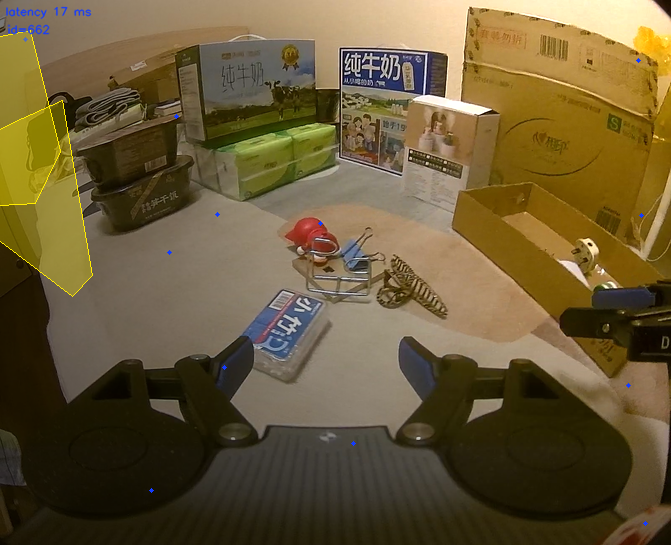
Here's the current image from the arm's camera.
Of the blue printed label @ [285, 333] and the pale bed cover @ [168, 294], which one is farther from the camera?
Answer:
the pale bed cover
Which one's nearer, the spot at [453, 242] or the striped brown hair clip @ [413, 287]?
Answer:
the striped brown hair clip @ [413, 287]
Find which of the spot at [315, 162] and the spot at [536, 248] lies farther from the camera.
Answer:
the spot at [315, 162]
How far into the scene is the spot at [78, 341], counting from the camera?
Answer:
27.5 cm
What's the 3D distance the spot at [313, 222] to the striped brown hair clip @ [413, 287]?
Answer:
14.9 cm
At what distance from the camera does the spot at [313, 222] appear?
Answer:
39.4 cm
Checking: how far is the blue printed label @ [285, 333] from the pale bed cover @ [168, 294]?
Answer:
18.1 cm
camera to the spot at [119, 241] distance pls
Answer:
45.0 cm
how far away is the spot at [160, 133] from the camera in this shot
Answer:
44.2 cm
